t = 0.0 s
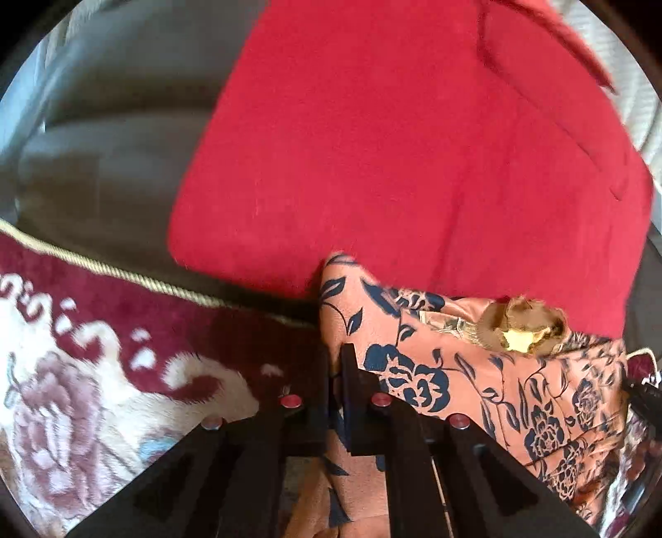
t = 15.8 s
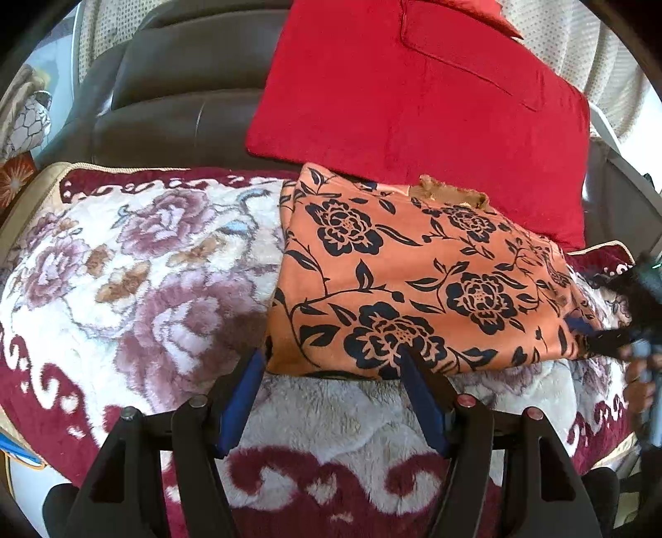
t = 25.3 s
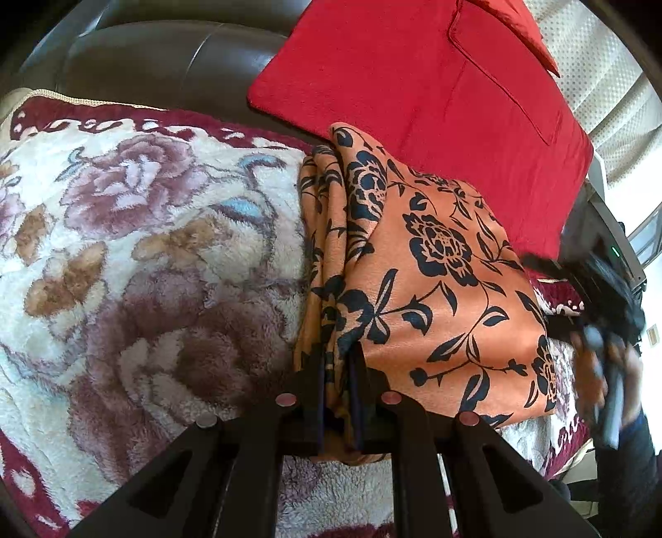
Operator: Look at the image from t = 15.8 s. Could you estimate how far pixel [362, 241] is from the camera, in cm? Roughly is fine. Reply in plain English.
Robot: It's roughly 24 cm from the lens.
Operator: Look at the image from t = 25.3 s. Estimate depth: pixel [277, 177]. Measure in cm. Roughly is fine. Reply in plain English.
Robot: 20 cm, roughly.
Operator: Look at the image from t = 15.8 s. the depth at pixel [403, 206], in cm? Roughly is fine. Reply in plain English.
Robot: Depth: 29 cm.
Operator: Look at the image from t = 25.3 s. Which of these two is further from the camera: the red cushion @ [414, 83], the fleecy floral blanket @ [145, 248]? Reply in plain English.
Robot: That's the red cushion.
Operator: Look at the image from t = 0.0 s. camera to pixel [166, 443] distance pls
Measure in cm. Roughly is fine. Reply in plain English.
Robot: It's roughly 10 cm from the lens.
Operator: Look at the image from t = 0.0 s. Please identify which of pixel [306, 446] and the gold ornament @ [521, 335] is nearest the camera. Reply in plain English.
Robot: Should be pixel [306, 446].
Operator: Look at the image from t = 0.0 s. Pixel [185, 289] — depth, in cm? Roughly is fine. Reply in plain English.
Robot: Estimated at 19 cm.
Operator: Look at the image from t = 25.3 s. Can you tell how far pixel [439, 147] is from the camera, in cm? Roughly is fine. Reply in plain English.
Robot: I'd say 36 cm.
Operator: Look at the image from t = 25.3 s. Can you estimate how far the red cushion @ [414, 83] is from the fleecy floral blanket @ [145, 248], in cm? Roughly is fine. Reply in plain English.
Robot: 41 cm
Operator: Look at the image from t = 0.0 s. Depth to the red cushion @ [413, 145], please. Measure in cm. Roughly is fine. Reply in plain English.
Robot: Its depth is about 19 cm.
